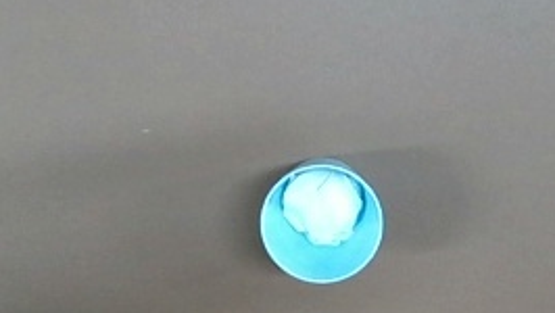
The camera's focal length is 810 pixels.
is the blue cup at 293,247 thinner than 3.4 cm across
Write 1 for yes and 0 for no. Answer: 0
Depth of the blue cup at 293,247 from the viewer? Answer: About 560 mm.
